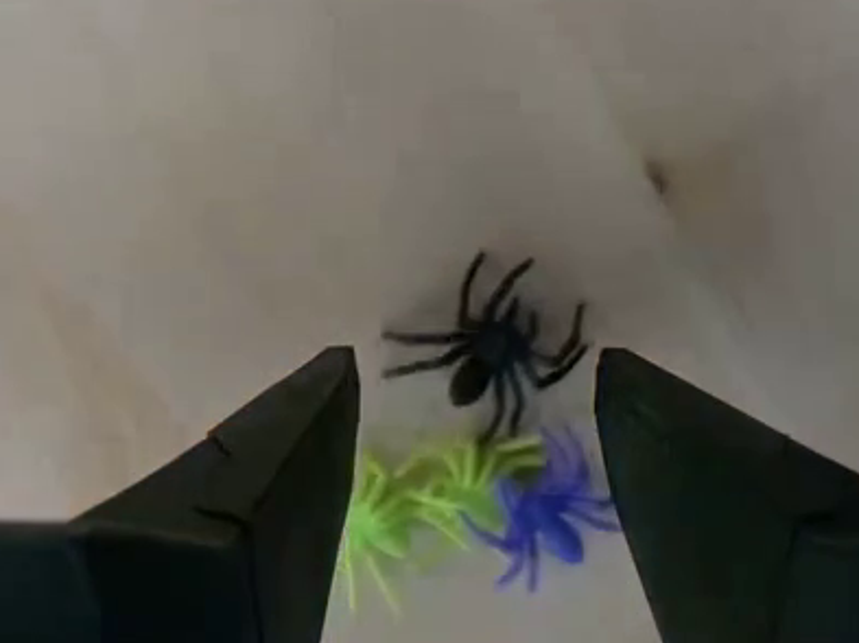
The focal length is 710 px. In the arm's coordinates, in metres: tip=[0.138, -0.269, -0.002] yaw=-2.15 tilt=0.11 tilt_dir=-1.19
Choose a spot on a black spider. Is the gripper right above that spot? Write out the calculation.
Black spider: at (490, 342)
Where the gripper would land: (474, 355)
Offset right in the picture ≈ 0.003 m
Offset up in the picture ≈ 0.002 m
Picture right, in the arm's axes = (cos(yaw), sin(yaw)) = (cos(-2.15), sin(-2.15)) = (-0.547, -0.837)
Picture up, in the arm's axes = (-sin(yaw), cos(yaw)) = (0.837, -0.547)
Move = offset right × picture right + offset up × picture up = 0.003 × (-0.547, -0.837) + 0.002 × (0.837, -0.547) = (0.000, -0.004) m
New position = tip + move = (0.138, -0.269) + (0.000, -0.004) = (0.138, -0.273) m
Length of the move = √(0.000² + (-0.004)²) = 0.004 m
Lined up (within 0.02 m)? 0.004 < 0.02, so yes
